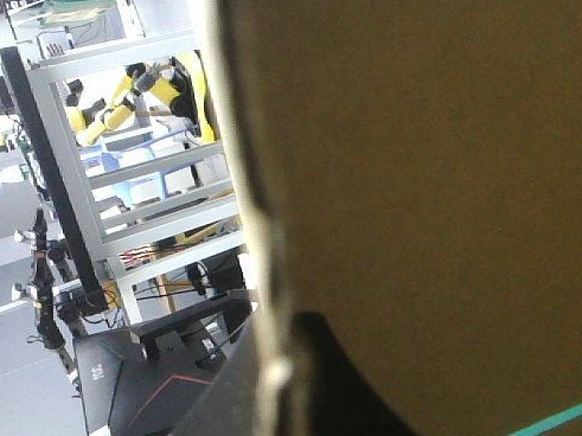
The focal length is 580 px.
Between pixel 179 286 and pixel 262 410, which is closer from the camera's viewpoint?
pixel 262 410

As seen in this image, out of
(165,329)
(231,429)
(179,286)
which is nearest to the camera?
(231,429)

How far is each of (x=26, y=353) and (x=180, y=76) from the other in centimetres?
225.6

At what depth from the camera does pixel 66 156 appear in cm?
213.3

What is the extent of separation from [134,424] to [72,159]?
1.100 metres

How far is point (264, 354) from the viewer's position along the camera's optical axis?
0.098m

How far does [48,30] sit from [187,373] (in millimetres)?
3482

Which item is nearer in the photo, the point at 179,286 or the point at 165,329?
the point at 165,329

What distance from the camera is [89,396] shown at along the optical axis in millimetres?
1561

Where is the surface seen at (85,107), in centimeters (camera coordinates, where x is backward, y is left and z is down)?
(-460.5, 161.8, -87.7)

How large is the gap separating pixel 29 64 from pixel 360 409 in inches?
91.05

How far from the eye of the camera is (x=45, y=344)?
2.100 meters

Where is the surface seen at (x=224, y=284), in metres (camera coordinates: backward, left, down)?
(-2.558, 0.290, 0.292)

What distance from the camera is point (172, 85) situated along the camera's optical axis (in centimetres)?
442.4

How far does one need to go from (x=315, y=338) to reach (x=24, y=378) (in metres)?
4.246

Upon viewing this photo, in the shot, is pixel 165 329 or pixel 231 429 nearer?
pixel 231 429

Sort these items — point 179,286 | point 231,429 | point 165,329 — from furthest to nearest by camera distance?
point 179,286 > point 165,329 > point 231,429

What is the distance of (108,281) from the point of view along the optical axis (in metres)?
2.237

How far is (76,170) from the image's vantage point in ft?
7.060

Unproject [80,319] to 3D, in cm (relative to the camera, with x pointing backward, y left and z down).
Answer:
(-220.9, 79.1, 38.0)

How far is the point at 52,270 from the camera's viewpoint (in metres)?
2.444

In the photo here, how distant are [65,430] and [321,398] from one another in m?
3.832

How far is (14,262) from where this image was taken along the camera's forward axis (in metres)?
4.669
